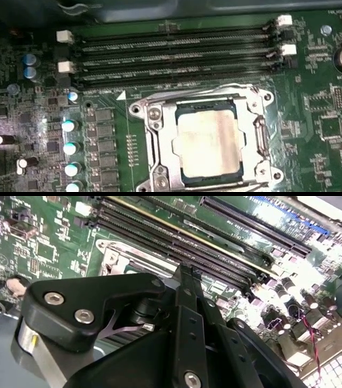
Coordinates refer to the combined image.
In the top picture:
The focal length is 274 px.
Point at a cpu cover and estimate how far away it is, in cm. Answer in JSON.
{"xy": [203, 99], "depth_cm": 18.7}
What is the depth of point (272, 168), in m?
0.191
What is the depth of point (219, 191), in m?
0.187
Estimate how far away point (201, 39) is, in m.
0.196
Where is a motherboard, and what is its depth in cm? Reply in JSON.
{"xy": [338, 150], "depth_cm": 19.7}
